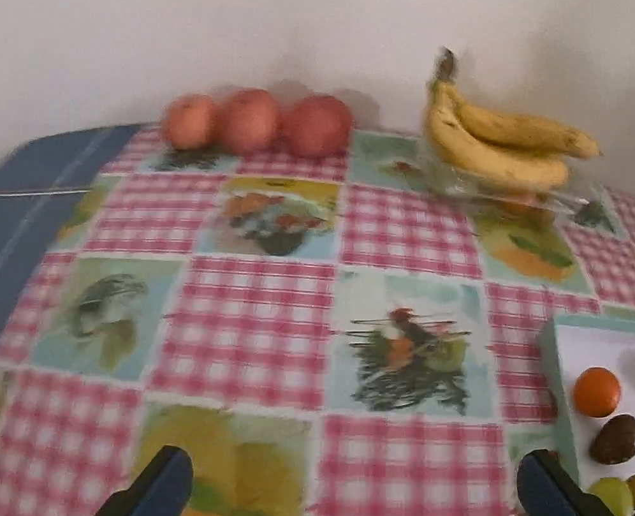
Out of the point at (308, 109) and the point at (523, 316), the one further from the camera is the point at (308, 109).
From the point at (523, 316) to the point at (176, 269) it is 28.9 cm.
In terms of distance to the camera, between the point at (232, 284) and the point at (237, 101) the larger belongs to the point at (237, 101).
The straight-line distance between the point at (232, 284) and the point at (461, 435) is 20.2 cm.
